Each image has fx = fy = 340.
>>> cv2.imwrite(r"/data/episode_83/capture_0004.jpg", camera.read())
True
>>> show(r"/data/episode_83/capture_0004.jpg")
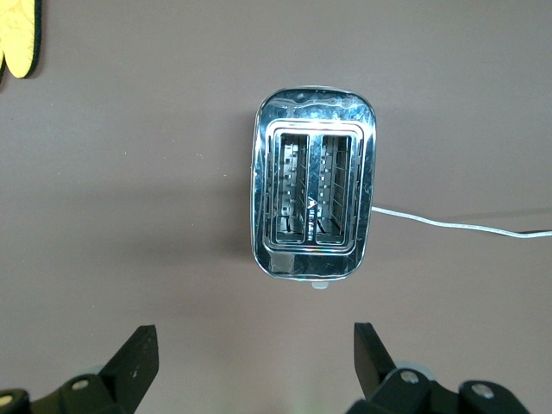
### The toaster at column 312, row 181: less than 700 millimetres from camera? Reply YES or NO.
YES.

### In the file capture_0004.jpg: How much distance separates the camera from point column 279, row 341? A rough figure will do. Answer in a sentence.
I'd estimate 658 millimetres.

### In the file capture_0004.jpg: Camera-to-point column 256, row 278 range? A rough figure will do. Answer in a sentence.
It's about 634 millimetres away.

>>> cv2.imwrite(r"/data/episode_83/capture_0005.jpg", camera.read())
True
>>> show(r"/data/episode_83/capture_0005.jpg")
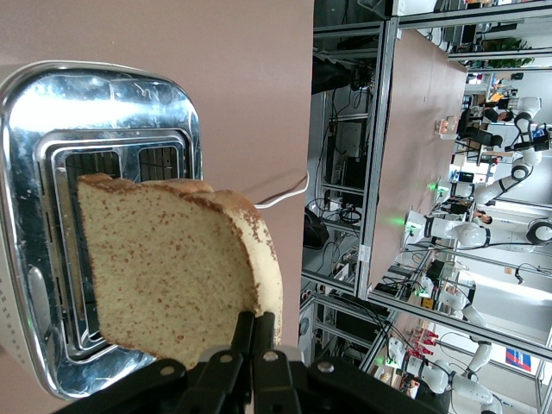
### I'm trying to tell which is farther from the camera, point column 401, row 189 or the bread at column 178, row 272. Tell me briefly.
point column 401, row 189

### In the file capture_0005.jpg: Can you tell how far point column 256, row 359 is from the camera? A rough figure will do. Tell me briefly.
116 millimetres or so.

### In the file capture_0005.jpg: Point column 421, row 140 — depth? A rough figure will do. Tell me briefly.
Roughly 1919 millimetres from the viewpoint.

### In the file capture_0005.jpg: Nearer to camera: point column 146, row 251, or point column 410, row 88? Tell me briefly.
Looks like point column 146, row 251.

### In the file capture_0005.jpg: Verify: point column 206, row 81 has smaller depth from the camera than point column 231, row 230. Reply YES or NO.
NO.

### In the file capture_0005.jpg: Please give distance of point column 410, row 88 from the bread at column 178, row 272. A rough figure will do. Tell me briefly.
Roughly 1607 millimetres.

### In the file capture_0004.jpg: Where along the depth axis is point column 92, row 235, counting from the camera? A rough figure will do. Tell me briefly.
618 millimetres.

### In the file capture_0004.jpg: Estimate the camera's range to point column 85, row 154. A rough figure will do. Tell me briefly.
Roughly 591 millimetres from the viewpoint.

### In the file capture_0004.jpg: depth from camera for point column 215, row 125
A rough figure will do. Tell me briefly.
582 millimetres from the camera.

